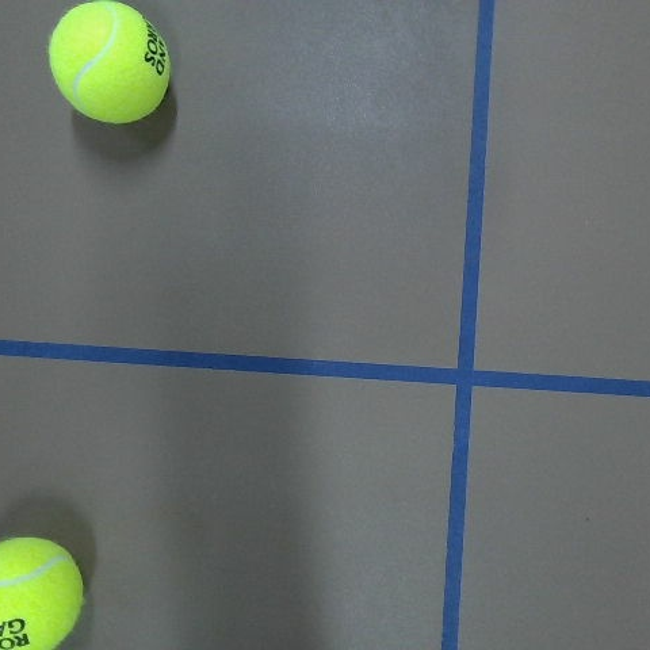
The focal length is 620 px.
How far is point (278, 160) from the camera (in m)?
0.408
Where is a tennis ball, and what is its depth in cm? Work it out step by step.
Position in the image: (109, 54)
Edge pixels: (50, 62), (169, 62)
Span in pixels = 169 - 50 = 119 px
True span ≈ 6.7 cm
Distance = focal length · true span / span in pixels = 620 · 6.7 / 119 = 34.9 cm
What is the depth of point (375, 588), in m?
0.395
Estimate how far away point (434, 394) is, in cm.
39.9
